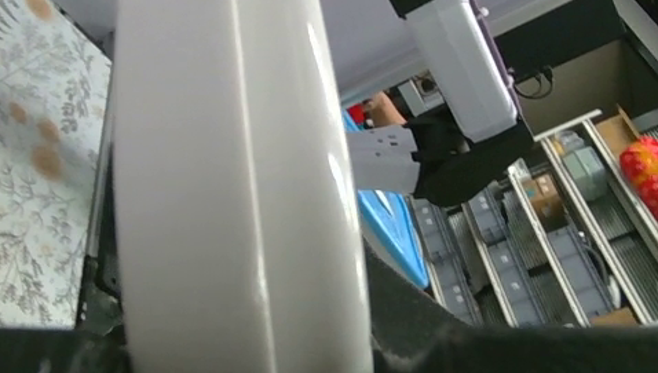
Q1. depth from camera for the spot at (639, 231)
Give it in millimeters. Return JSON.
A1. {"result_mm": 3949}

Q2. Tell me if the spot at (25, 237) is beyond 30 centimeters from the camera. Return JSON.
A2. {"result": true}

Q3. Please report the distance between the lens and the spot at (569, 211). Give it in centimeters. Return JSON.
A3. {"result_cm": 414.7}

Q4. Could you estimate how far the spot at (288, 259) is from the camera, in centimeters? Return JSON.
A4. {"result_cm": 5.8}

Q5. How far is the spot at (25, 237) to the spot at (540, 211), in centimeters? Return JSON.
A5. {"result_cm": 409.5}

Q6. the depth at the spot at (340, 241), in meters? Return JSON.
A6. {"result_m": 0.061}

